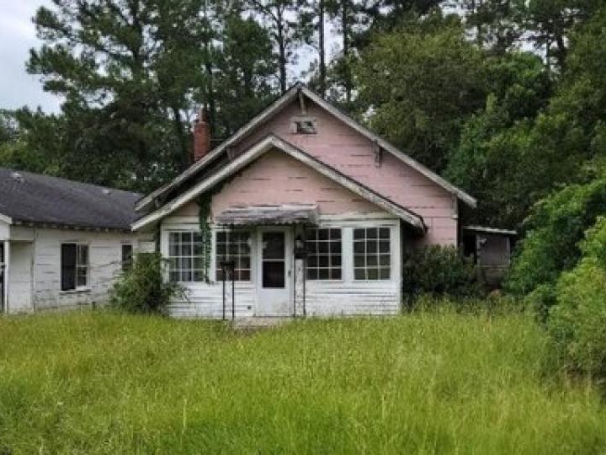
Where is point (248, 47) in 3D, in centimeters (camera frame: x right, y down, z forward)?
(-298, -989, 4078)

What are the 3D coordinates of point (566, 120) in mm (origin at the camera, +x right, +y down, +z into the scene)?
(7746, -3125, 21506)

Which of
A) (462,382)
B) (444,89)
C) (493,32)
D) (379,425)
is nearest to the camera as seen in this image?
(379,425)

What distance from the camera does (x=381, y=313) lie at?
16.6 m

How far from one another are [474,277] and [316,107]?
6.47m

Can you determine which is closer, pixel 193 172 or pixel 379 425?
pixel 379 425

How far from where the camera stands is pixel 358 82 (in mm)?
31433

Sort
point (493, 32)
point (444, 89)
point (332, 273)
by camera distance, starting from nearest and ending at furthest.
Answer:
point (332, 273) → point (444, 89) → point (493, 32)

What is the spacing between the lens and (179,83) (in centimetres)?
3783

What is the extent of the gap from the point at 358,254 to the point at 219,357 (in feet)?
29.9

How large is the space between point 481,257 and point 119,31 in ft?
71.4

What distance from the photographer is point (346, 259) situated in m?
17.4

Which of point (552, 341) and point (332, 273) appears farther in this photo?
point (332, 273)

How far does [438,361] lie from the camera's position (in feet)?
23.6

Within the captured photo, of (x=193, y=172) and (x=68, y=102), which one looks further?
(x=68, y=102)

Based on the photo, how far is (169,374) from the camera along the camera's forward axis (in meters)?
8.08

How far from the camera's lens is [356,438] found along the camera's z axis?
4.91 metres

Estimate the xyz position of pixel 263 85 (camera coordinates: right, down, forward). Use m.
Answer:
(-2.31, -8.23, 43.01)

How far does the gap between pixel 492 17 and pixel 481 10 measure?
2.20 feet

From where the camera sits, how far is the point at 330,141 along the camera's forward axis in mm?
20222

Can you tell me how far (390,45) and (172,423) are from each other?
2554 centimetres

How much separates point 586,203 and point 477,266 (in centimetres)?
361

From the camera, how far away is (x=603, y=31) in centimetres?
2044
